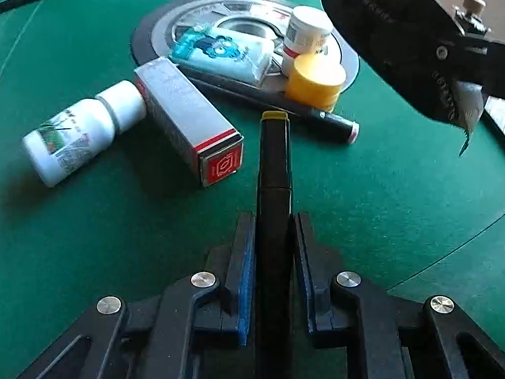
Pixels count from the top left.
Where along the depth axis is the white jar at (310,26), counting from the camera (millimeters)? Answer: 214 mm from the camera.
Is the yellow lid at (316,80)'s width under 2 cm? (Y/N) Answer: N
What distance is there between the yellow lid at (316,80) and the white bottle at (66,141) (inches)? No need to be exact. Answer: The distance is about 6 in.
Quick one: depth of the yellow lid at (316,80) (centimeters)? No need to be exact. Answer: I'd estimate 21 cm.
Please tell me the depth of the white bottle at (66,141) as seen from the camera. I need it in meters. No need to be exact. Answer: Its depth is about 0.14 m.
